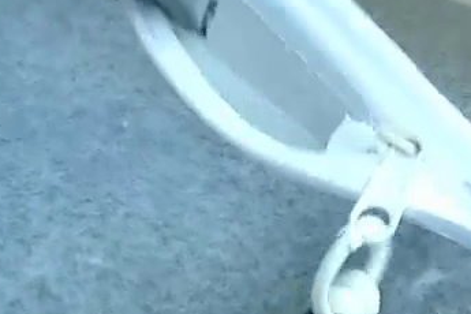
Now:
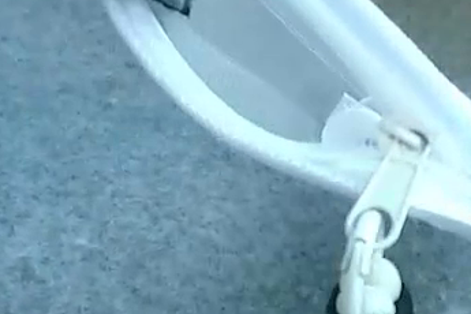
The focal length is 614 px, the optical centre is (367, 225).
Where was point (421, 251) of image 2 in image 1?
[417, 269]
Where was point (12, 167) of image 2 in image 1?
[29, 189]
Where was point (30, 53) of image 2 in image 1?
[44, 80]
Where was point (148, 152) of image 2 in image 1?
[157, 175]
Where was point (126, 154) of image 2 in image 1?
[137, 177]
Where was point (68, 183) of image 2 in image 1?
[83, 205]
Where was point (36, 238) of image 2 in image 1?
[52, 257]
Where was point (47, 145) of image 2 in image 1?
[61, 168]
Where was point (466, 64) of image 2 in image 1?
[462, 91]
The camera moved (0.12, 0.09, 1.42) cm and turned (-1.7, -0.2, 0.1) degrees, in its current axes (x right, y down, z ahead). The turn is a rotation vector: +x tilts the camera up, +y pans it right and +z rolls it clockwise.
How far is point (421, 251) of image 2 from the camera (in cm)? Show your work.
In image 1: (417, 269)
Lens distortion: small
Without the rotation = (417, 269) rotated by (1.7, 0.2, -0.1) degrees = (419, 251)
Parallax in x = 419 - 421 = -2 px, too small to triangulate
Depth by eye ≈ 29.4 cm
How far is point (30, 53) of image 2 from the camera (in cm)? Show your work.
In image 1: (44, 80)
Lens distortion: small
Without the rotation = (44, 80) rotated by (1.7, 0.2, -0.1) degrees = (44, 61)
Parallax in x = 44 - 30 = 14 px
Pixels from centre = 44 - 367 = -323 px
Depth = (focal length · move right - pixels from centre · move ahead) / parallax = (614 · 0.12 - (-323) · 1.42) / 14 = (73.68 - (-458.66)) / 14 = 532.34 / 14 = 38.0 cm
